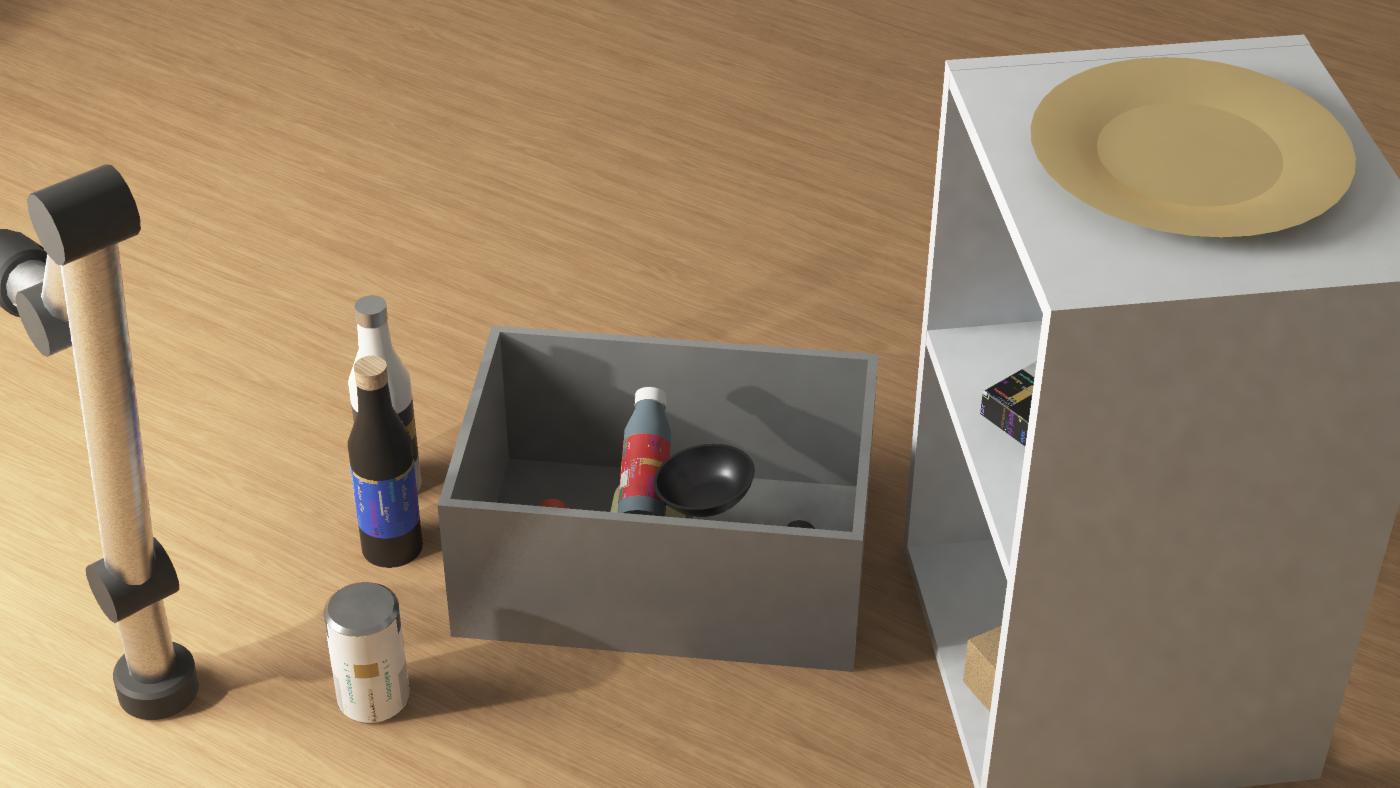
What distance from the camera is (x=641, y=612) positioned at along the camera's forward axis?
6.603ft

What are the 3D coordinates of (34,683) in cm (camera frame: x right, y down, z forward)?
(-61.4, 26.7, 201.7)

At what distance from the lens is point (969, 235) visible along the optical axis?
1896 mm

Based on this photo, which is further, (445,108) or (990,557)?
(445,108)

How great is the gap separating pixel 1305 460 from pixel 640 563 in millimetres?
605

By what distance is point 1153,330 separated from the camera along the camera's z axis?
1.567 m

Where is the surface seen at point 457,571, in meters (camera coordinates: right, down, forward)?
(-0.222, 0.163, 2.006)

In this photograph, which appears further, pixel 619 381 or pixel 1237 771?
pixel 619 381

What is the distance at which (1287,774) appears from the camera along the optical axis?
6.318 ft

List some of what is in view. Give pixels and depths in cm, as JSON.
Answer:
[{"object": "plate", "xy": [1193, 147], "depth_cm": 169.3}, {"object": "can", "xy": [367, 652], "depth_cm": 191.7}]

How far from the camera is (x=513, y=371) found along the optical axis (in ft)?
7.131

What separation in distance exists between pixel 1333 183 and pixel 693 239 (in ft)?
3.366

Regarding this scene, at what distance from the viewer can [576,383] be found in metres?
2.174

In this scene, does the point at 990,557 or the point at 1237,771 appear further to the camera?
the point at 990,557

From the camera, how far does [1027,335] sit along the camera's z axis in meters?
1.954

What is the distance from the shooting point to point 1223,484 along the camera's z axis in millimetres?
1679

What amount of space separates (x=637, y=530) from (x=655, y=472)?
0.103 metres

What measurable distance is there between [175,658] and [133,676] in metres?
0.040
